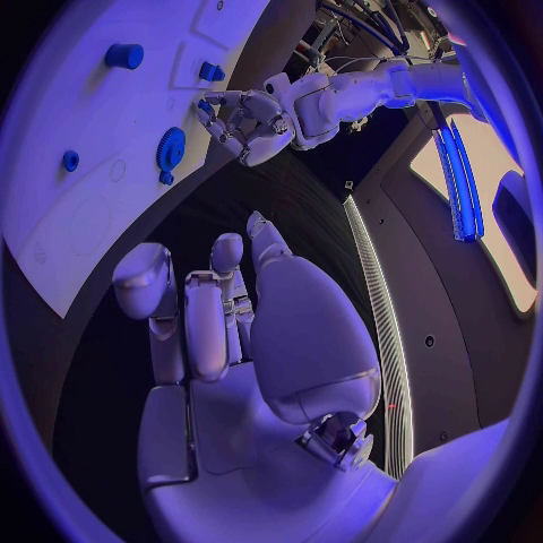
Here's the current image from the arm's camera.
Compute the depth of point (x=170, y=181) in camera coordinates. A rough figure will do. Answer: 21 centimetres
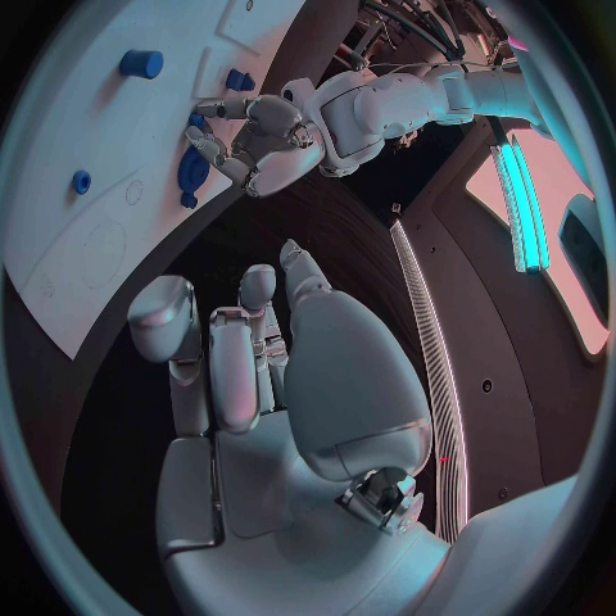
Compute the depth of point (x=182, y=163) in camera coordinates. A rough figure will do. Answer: 16 centimetres
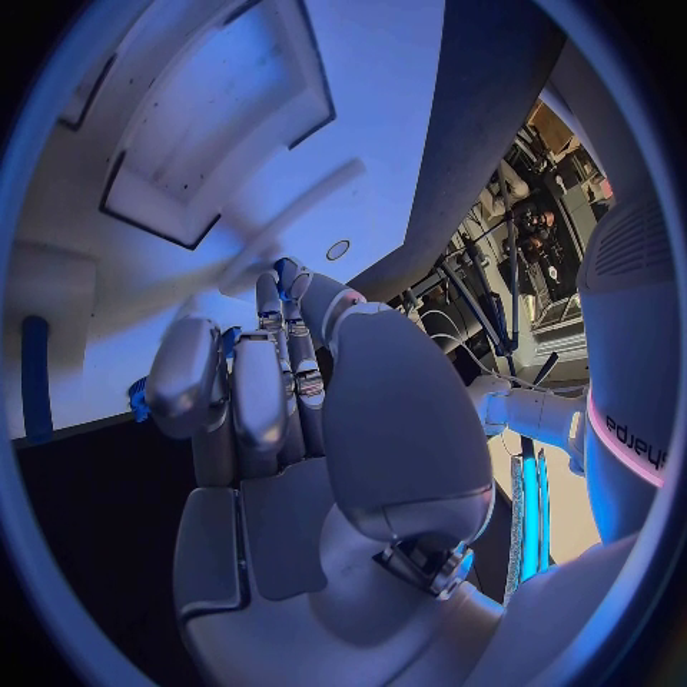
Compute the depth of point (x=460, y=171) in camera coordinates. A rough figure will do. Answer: 14 centimetres
